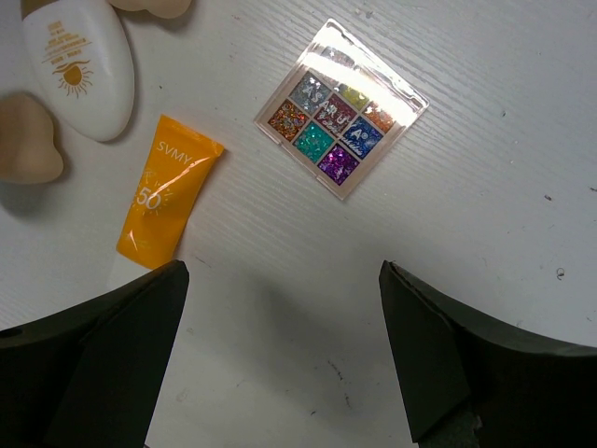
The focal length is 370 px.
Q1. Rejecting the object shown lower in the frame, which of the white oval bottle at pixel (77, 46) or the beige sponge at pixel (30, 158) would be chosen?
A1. the white oval bottle

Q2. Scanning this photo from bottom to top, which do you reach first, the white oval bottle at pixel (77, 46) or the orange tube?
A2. the orange tube

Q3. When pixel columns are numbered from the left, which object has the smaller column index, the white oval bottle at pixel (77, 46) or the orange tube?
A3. the white oval bottle

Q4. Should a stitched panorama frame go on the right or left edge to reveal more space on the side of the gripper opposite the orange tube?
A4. right

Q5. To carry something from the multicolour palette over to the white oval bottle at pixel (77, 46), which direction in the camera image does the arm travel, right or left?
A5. left

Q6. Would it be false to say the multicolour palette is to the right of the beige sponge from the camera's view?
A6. no

